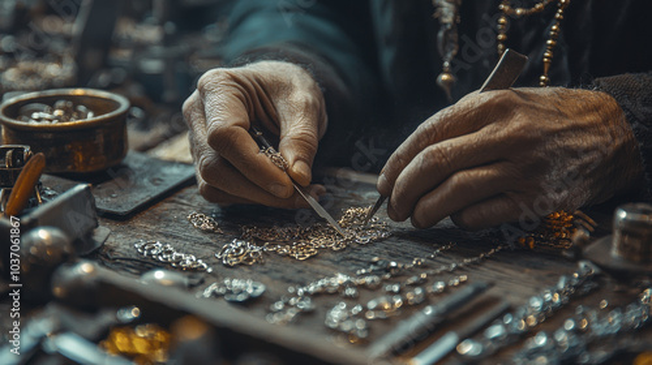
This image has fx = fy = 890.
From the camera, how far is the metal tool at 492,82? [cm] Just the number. 54.7
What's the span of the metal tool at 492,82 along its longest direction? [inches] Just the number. 5.5
